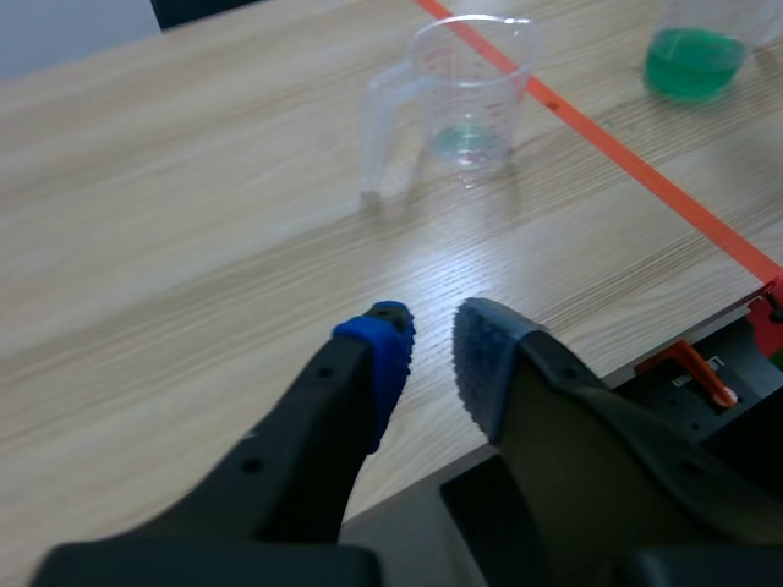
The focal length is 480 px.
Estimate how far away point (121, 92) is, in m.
0.503
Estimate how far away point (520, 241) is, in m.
0.345
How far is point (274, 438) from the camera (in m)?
0.089
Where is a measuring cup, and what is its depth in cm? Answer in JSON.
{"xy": [466, 88], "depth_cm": 31.3}
